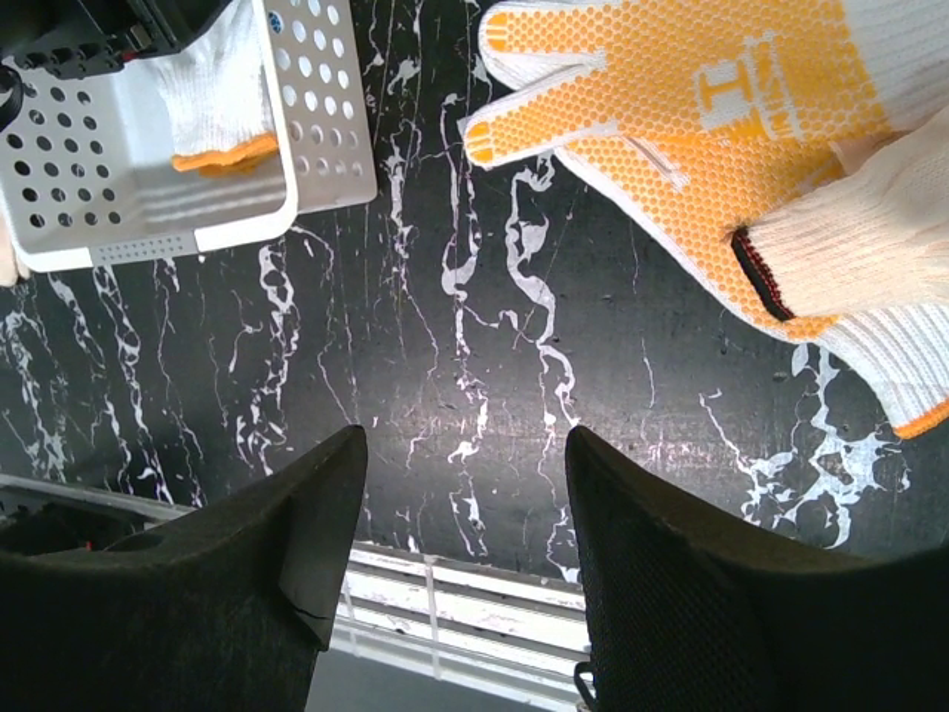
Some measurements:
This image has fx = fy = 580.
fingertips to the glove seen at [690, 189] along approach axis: 143 millimetres
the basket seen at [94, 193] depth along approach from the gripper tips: 238 millimetres
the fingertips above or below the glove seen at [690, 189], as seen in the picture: Below
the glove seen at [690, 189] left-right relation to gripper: Right
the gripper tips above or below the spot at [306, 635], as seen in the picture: Above
